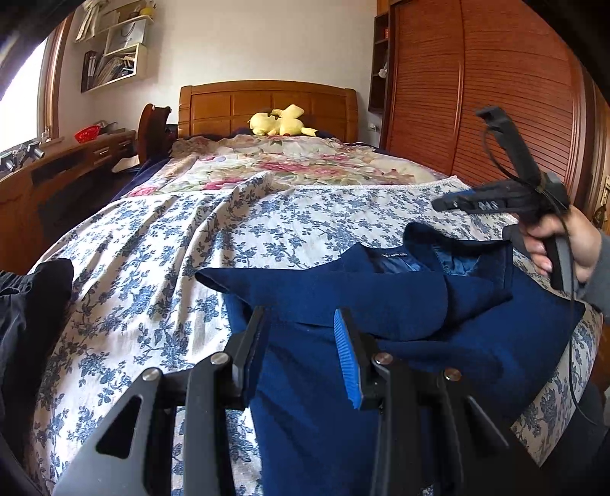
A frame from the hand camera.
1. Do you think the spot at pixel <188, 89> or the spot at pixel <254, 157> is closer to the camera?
spot at pixel <254, 157>
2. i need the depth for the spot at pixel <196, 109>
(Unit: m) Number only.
1.415
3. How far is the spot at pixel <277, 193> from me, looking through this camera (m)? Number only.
0.617
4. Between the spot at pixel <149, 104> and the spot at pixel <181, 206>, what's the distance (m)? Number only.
0.788
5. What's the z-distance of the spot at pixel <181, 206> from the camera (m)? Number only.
0.524
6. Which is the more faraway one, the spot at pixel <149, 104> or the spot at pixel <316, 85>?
spot at pixel <316, 85>
